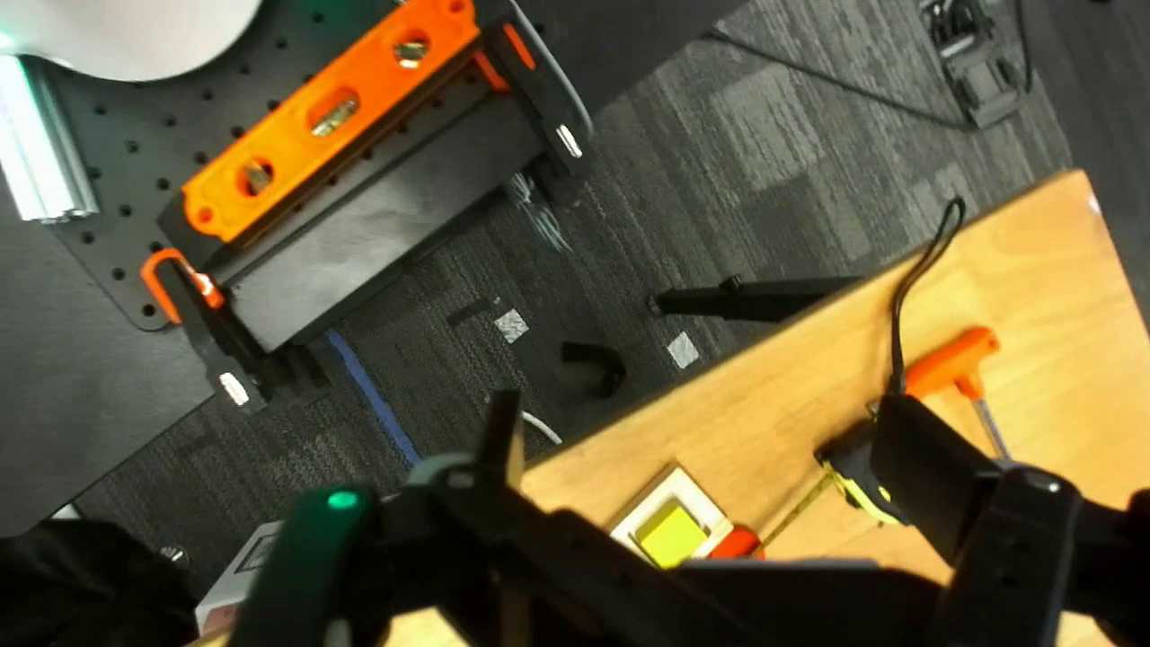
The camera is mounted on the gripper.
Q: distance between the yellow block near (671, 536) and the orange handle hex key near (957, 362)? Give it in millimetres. 210 millimeters
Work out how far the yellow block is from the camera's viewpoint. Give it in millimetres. 396 millimeters
